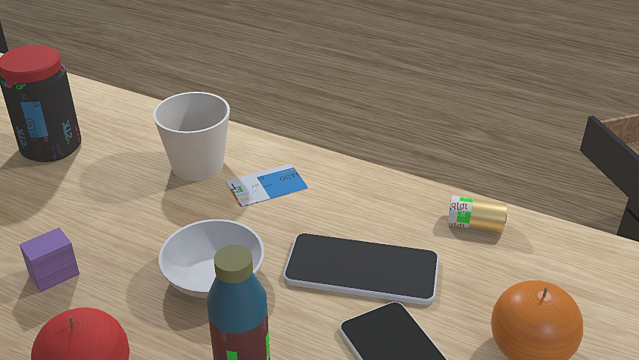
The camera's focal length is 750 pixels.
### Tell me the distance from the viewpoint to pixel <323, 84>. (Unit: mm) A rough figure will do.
~2585 mm

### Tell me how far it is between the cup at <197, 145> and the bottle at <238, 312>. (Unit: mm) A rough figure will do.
~316 mm

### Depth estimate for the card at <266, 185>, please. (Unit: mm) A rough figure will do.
~896 mm

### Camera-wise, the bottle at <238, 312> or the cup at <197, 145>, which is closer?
the bottle

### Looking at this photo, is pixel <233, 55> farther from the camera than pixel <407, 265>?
yes

